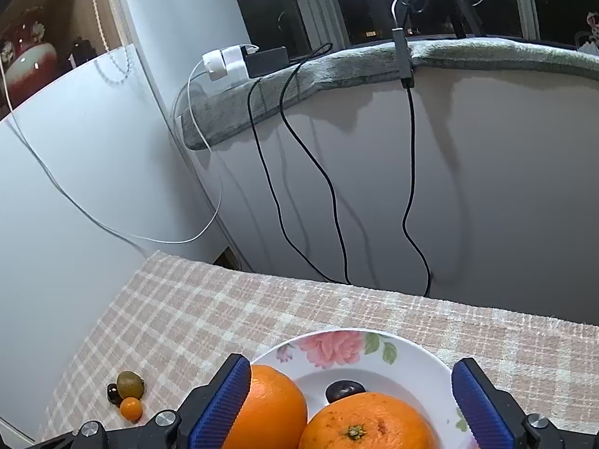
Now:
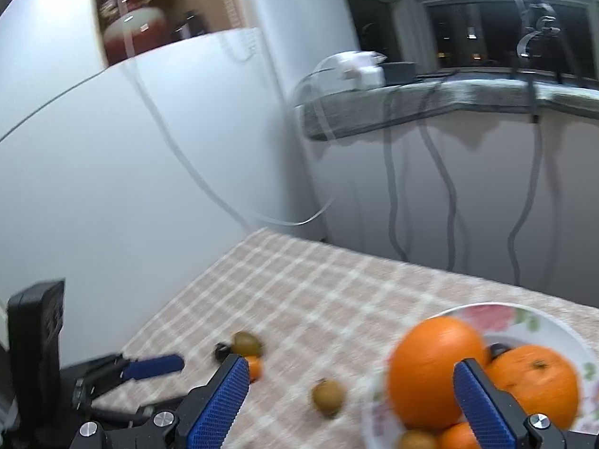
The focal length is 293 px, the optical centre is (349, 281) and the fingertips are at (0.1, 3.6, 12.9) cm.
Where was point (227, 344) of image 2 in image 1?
[116, 385]
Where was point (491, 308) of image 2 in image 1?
[334, 337]
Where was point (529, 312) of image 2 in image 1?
[383, 337]
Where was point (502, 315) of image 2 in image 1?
[349, 343]
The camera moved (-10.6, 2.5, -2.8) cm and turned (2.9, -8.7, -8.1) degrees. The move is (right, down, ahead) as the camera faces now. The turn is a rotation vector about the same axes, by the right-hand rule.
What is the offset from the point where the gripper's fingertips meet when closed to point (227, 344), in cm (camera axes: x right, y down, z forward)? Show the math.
Same point in image 1: (116, 385)
Lens distortion: too large to triangulate
Estimated depth: about 29.3 cm
Right of the camera: about -13.2 cm
Down from the camera: about 6.9 cm
Offset = (right, down, depth) - fingertips = (-13.2, 6.9, 29.3) - (0.1, 3.6, 12.9) = (-13.3, 3.3, 16.4) cm
Between the fingers? no
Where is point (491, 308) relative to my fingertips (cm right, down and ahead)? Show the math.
Same point in image 1: (334, 337)
Lens distortion: too large to triangulate
Estimated depth: about 22.6 cm
Right of the camera: about 12.0 cm
Down from the camera: about 2.4 cm
Offset = (right, down, depth) - fingertips = (12.0, 2.4, 22.6) - (0.1, 3.6, 12.9) = (11.9, -1.2, 9.7) cm
Between the fingers? no
